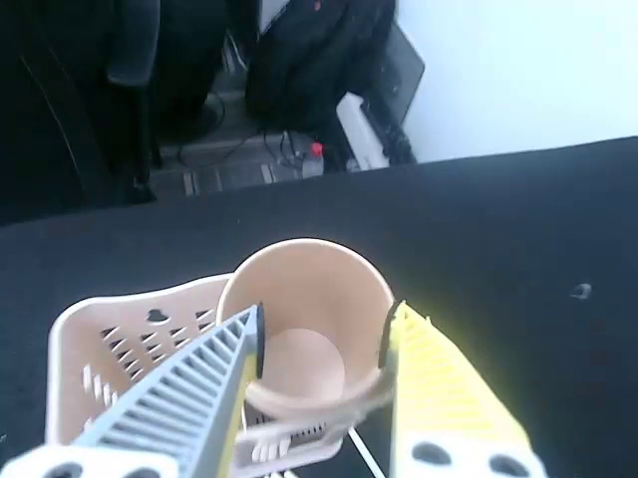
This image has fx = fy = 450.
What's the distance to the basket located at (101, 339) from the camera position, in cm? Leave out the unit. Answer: 24.2
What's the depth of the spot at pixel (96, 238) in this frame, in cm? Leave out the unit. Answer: 41.5
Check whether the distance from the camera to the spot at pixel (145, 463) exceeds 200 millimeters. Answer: No.
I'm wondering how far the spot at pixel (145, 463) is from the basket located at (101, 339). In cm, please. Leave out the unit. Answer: 19.4
